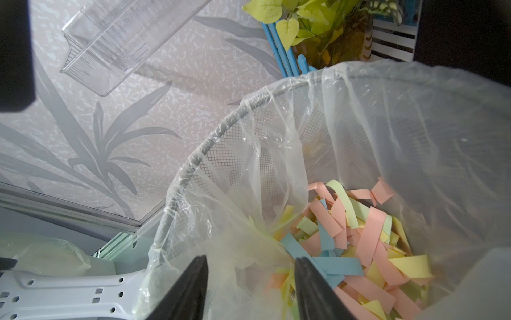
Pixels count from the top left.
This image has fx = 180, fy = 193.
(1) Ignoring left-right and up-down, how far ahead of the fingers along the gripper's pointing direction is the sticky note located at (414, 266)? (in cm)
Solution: Roughly 7.5 centimeters.
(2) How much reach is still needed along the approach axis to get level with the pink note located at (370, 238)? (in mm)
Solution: Roughly 110 millimeters.
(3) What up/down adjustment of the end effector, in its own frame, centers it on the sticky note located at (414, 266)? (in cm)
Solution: Down 10.8 centimeters.
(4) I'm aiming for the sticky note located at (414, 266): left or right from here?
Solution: Right.
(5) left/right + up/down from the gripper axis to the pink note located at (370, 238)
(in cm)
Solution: Right 16.0 centimeters and down 10.5 centimeters.
